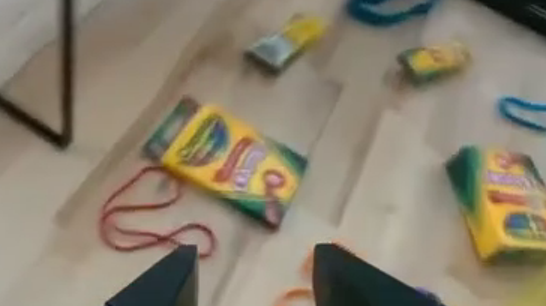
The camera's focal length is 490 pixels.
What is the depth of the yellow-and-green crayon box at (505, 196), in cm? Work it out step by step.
Actual size: about 9.9 cm
Edges: (488, 149), (529, 260)
Apparent size = sqrt((529 - 488)^2 + (260 - 149)^2) = 118 px
Distance from the camera = focal length * actual size / apparent size = 490 * 9.9 / 118 = 41.1 cm
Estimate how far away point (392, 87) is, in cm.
48.2
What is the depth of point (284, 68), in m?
0.458
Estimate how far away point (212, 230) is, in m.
0.342
